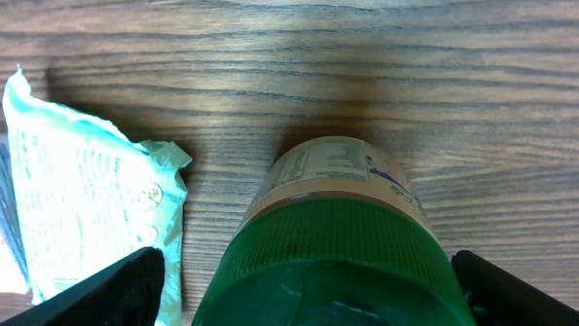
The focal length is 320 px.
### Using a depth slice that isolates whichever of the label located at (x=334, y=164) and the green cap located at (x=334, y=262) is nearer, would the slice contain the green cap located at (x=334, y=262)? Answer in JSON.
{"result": "yes"}

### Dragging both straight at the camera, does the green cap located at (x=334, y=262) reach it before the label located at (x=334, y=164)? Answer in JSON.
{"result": "yes"}

